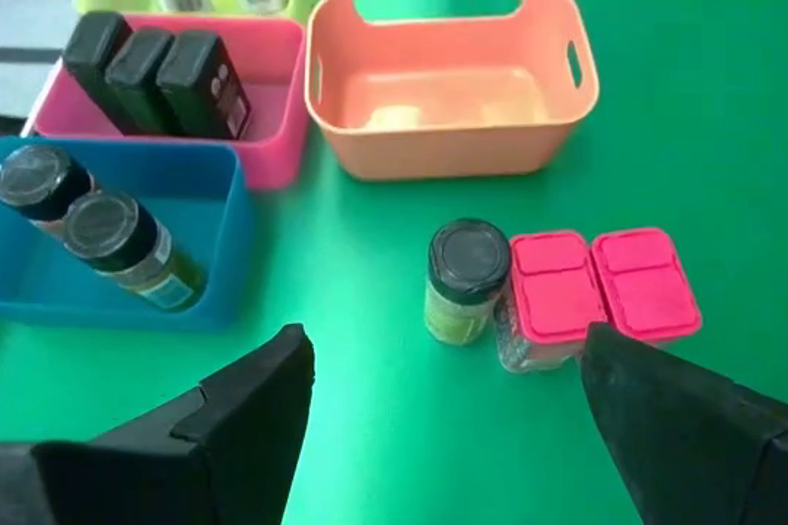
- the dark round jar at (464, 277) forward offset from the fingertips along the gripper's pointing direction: 13.5 cm
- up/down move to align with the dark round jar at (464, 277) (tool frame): 3.4 cm down
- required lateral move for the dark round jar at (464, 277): right
